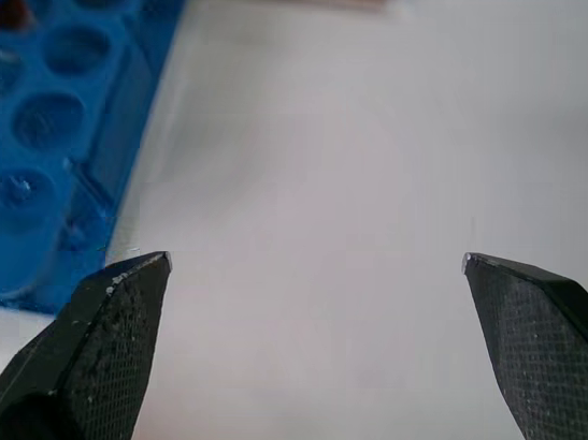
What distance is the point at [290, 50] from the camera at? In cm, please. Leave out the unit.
23.5
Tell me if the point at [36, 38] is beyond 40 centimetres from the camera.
no
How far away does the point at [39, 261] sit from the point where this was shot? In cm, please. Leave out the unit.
15.1
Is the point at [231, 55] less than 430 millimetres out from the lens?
yes
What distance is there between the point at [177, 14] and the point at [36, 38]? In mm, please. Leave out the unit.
84
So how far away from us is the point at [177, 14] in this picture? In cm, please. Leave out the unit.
23.9
